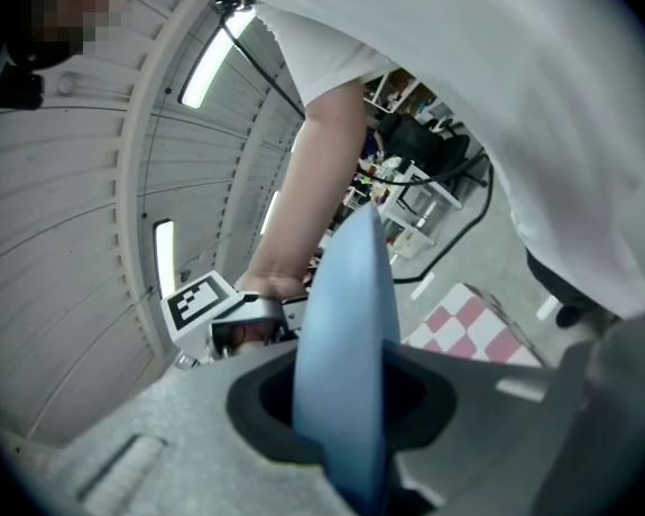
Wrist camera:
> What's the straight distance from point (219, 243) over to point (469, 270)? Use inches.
155.3 in.
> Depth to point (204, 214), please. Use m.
2.440 m.
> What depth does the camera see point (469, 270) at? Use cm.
119.9 cm.
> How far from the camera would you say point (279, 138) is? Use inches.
140.3 in.
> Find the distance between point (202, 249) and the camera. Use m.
2.737 m.
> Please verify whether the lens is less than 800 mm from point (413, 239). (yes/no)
No.
